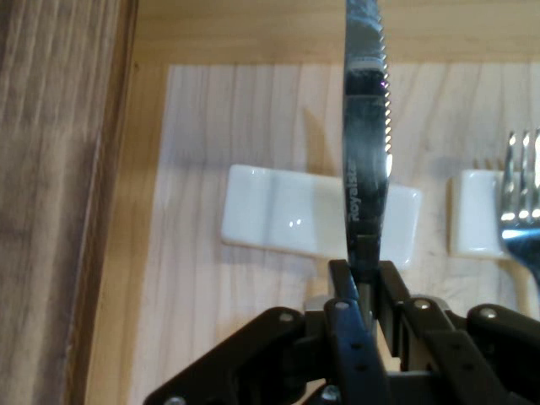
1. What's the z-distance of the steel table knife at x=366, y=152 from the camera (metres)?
0.161
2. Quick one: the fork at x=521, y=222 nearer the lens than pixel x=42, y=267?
nope
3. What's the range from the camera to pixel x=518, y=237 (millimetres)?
250
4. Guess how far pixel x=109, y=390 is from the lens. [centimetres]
29.8
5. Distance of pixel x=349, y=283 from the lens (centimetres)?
16.1
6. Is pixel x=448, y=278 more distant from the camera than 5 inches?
yep
